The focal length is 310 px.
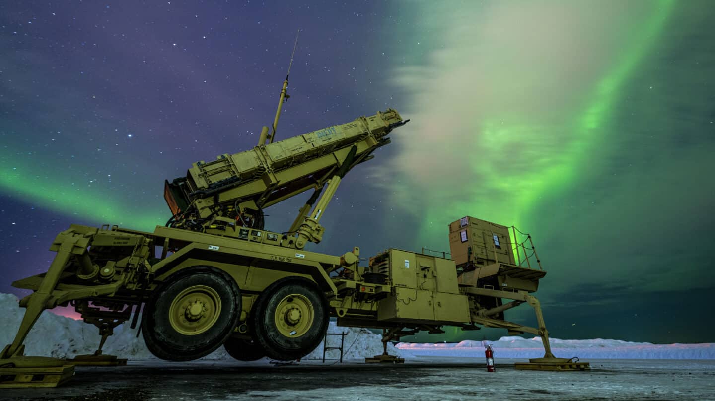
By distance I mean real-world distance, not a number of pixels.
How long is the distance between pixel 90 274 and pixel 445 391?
5844 mm

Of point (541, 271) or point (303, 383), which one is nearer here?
point (303, 383)

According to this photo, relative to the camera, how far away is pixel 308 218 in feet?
26.2

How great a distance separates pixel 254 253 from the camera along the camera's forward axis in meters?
6.46

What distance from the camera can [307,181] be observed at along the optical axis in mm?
9492

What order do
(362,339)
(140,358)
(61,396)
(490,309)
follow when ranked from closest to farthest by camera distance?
(61,396)
(490,309)
(140,358)
(362,339)

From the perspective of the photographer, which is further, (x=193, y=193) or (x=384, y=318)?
(x=384, y=318)

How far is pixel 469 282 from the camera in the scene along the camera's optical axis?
37.2 ft

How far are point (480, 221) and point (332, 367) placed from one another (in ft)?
25.5

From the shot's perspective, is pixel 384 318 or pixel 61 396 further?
pixel 384 318

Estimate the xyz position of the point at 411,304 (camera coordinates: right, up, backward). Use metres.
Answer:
(1.52, -2.94, -8.74)

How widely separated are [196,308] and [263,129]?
5.30 meters

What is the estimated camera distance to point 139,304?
6098mm

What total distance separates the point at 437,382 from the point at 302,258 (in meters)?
3.60

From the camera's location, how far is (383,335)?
12859 millimetres

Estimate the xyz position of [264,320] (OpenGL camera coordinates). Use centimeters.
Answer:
(-186, -241, -621)

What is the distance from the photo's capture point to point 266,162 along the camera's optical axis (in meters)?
7.87

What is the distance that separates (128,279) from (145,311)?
0.67m

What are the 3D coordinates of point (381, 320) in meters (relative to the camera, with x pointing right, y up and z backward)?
(0.70, -3.49, -9.05)

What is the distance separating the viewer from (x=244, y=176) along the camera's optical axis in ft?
25.0

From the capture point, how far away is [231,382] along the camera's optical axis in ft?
14.8

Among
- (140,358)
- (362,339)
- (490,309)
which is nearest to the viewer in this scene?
(490,309)

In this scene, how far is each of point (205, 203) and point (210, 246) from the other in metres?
1.47
